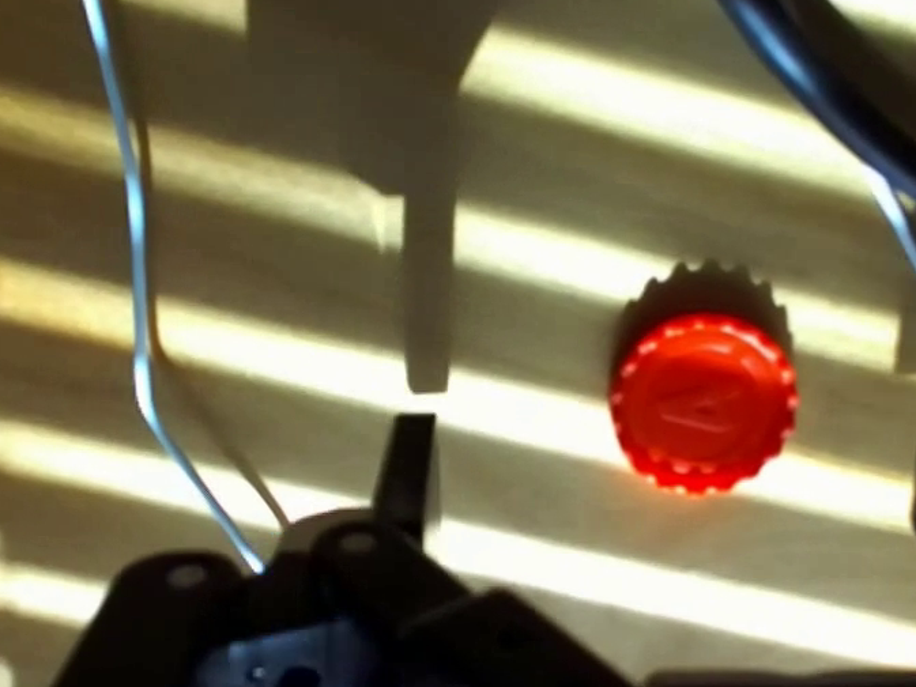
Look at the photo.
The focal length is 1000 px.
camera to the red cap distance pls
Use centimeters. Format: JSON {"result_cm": 16.5}
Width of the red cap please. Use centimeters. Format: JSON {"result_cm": 3.1}
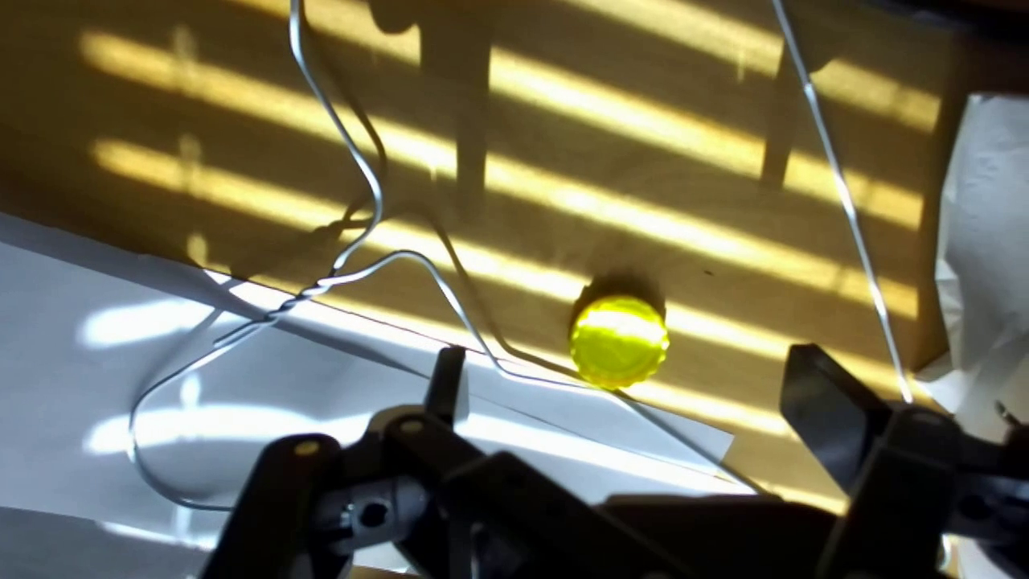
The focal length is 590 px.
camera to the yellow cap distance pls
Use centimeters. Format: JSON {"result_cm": 18.7}
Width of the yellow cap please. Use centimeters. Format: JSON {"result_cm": 3.1}
